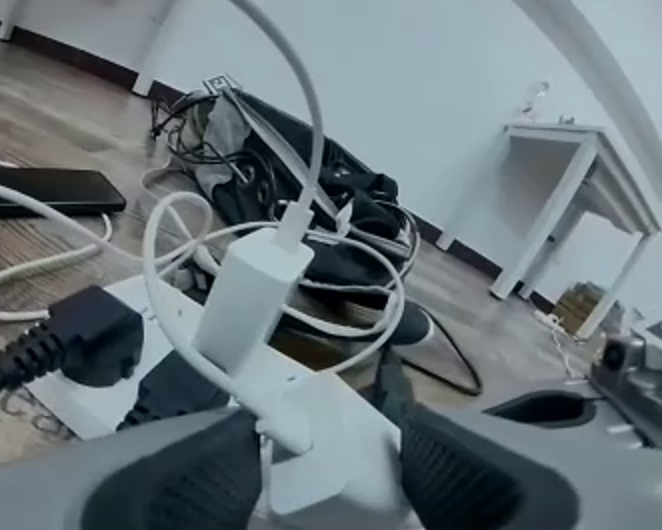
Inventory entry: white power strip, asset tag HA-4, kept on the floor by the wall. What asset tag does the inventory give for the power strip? The inventory gives the asset tag as HA-4.
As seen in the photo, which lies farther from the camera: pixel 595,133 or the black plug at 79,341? Pixel 595,133
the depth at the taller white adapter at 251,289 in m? 0.11 metres
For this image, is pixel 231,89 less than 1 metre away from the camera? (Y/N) Y
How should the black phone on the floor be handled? Pick it up gently by its edges so that the screen doesn't get scratched.
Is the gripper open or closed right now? The gripper is partly open, with its two fingers apart on either side of a white adapter.
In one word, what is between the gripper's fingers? Adapter
